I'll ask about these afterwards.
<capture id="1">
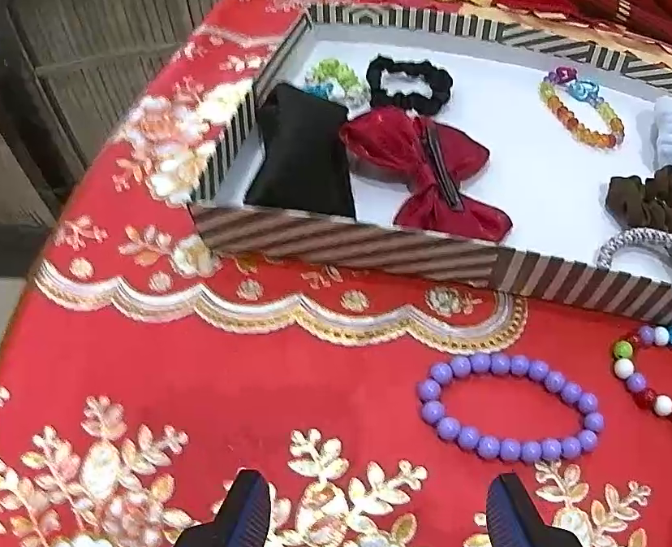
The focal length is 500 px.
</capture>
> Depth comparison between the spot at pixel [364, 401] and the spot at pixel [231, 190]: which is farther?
The spot at pixel [231, 190].
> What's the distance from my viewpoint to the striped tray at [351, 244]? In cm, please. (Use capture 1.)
22.9 centimeters.
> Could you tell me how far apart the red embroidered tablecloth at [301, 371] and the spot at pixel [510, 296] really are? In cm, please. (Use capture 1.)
10.7 centimeters.
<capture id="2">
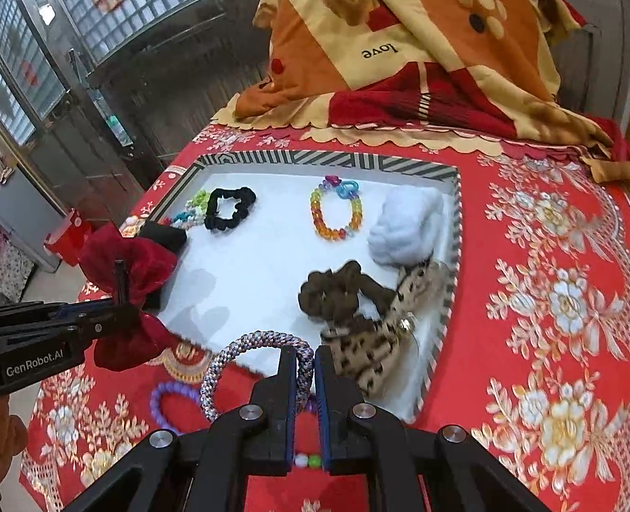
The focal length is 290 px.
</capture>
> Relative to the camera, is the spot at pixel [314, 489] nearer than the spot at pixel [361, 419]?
No.
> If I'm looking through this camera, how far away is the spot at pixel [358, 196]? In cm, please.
29.6 centimeters.
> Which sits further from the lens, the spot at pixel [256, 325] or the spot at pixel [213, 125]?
The spot at pixel [213, 125].
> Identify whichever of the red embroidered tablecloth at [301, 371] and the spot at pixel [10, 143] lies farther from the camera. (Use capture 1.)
The spot at pixel [10, 143].
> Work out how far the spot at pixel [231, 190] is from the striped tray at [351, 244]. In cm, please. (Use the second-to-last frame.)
8.6 centimeters.
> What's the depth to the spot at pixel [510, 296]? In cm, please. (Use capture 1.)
23.5 centimeters.
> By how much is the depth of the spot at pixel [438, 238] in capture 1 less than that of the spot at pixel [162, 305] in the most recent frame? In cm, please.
5.8 centimeters.
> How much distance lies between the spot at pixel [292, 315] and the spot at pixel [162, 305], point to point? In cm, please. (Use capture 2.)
14.5 centimeters.
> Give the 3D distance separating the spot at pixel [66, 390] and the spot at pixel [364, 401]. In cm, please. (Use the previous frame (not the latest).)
14.7 centimeters.
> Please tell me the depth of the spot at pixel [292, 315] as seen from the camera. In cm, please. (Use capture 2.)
23.1 centimeters.
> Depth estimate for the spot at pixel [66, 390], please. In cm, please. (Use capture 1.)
21.8 centimeters.
